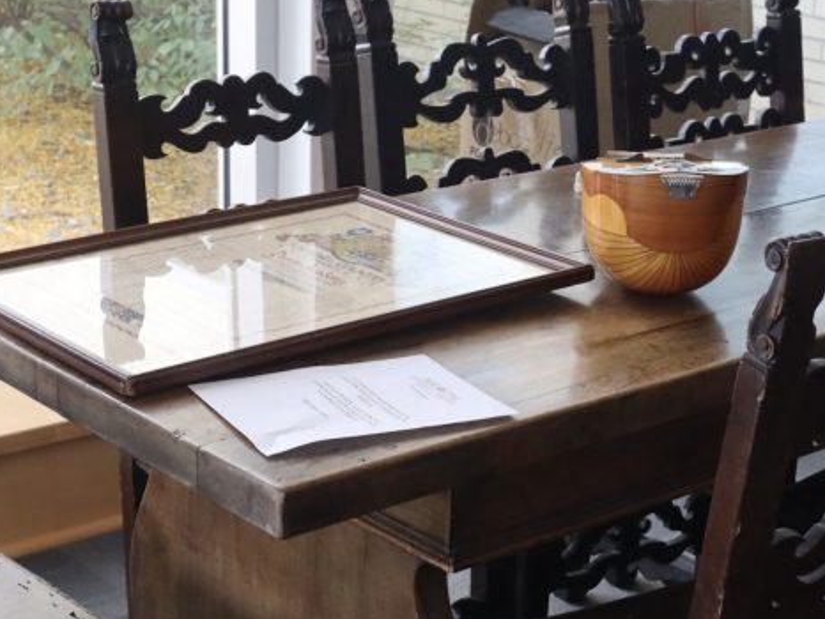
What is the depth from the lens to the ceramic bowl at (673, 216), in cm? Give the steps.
Edges: (579, 210), (745, 210)
Physical span across the line of sight ≈ 17.5 cm
Apparent span = 745 − 579 = 166 px
Focal length ≈ 1870 px
Depth = focal length × physical span / apparent span = 1870 × 17.5 / 166 = 197.1 cm
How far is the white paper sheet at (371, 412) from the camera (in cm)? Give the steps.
Edges: (189, 388), (513, 415)
Physical span across the line of sight ≈ 29.5 cm
Apparent span = √((513 − 189)² + (415 − 388)²) = 325 px
Depth = focal length × physical span / apparent span = 1870 × 29.5 / 325 = 169.7 cm
